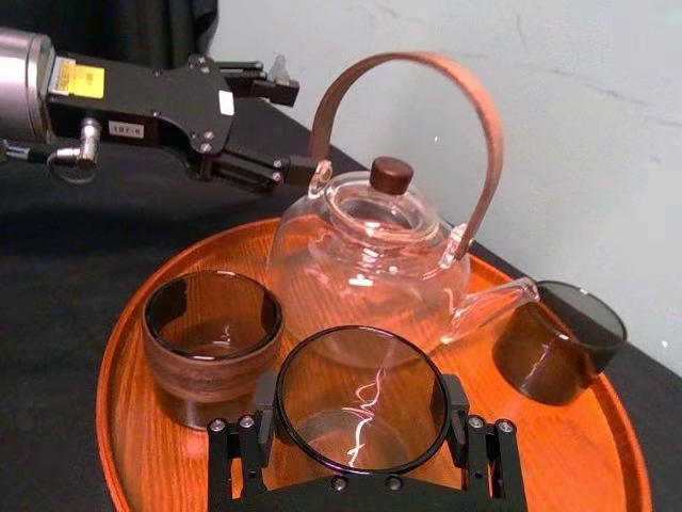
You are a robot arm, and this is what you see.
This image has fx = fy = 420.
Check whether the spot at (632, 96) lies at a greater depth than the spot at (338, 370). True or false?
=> True
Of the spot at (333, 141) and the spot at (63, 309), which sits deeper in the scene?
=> the spot at (333, 141)
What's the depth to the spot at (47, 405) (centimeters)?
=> The spot at (47, 405) sits about 22.3 cm away.
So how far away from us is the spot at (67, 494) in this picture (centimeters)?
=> 19.1 cm from the camera.
